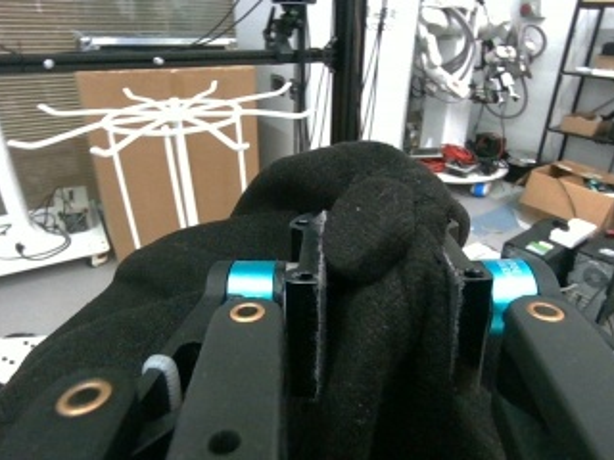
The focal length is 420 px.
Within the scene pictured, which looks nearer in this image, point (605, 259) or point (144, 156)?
point (605, 259)

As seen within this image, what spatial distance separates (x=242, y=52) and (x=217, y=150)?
0.78 metres

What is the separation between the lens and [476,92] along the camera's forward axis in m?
2.62

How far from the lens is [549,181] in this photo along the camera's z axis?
2.26 m

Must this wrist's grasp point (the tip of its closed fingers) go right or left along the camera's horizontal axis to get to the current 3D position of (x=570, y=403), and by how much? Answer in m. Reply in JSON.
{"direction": "right", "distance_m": 0.019}

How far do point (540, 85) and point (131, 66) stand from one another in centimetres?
267.8

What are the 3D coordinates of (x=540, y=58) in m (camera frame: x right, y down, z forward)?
(1.553, -1.143, 2.689)

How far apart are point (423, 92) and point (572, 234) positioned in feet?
5.09

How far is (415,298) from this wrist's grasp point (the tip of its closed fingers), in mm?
26

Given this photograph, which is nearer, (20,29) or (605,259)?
(605,259)

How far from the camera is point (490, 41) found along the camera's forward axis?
2629 millimetres

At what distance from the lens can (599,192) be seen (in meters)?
2.07

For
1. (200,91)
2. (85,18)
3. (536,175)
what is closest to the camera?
(200,91)

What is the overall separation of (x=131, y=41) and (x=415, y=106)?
1.82m

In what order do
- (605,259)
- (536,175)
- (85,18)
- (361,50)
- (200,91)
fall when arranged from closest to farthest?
(361,50) → (605,259) → (200,91) → (85,18) → (536,175)

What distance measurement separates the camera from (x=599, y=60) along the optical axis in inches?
97.12

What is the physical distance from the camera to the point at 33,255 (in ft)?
6.11

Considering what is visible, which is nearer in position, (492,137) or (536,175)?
(536,175)

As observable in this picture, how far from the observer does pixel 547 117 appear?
271.8cm

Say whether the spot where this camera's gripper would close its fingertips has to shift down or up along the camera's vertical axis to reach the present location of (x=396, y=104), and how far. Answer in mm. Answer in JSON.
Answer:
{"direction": "up", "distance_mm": 649}

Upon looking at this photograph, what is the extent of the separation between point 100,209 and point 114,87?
2.784 feet

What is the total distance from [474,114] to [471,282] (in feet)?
10.93

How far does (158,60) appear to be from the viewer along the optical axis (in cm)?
107.3

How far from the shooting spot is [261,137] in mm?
2456

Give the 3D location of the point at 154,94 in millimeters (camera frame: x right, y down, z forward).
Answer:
(-601, -535, 1670)

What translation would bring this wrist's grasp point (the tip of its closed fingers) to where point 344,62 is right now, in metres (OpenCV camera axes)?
(0.103, -0.528, 1.170)

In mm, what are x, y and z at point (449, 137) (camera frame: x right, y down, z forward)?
(980, -636, 2804)
